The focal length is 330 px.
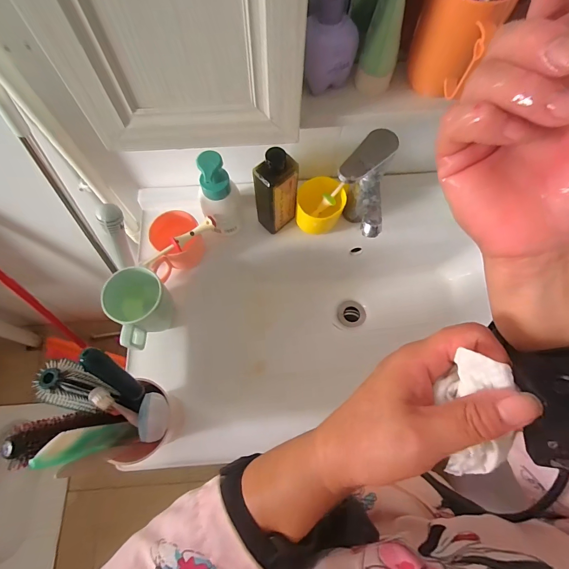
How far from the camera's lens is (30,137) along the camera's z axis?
0.478m

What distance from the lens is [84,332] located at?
1.208 metres

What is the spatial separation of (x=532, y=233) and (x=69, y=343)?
132.3cm

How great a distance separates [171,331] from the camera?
54.6 centimetres

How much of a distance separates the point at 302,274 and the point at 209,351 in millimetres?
250

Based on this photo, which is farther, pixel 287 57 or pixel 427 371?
pixel 287 57

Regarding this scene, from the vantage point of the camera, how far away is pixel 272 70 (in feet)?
1.006

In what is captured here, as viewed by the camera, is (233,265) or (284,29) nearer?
(284,29)

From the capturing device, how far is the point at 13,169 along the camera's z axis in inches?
28.97

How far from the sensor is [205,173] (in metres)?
0.456

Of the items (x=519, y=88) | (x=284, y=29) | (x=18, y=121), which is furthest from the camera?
(x=18, y=121)

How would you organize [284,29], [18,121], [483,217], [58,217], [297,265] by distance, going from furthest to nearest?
[58,217] → [297,265] → [18,121] → [284,29] → [483,217]

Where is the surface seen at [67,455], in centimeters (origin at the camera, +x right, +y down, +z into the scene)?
(-21.4, 16.9, 32.4)

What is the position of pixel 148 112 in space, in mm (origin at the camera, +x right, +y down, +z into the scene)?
(-142, -179, 343)

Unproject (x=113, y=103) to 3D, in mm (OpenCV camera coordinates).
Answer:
(-168, -178, 323)

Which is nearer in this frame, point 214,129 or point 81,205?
point 214,129

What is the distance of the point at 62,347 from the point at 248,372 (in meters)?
0.820

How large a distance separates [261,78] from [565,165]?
0.264 metres

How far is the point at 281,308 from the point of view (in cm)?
70.5

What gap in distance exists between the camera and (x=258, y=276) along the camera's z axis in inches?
26.57

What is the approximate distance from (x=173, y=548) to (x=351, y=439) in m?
0.130

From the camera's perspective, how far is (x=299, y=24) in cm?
27.0

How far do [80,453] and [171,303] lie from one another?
0.243 m
